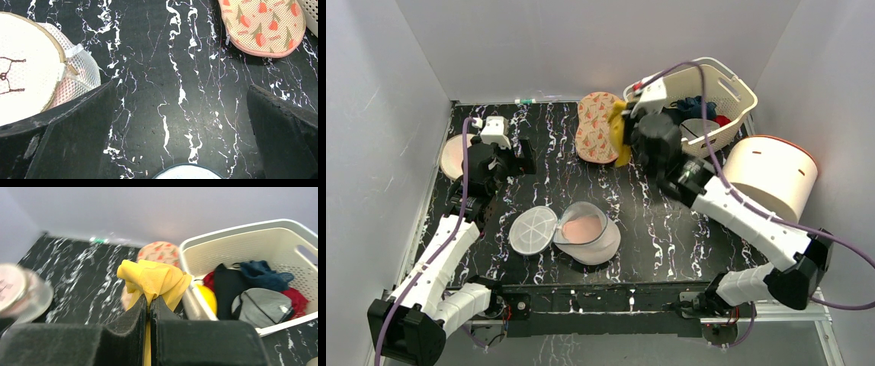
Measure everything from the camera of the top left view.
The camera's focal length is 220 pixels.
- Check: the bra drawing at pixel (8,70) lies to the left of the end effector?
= Yes
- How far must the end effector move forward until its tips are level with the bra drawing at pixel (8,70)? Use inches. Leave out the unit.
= 3.3
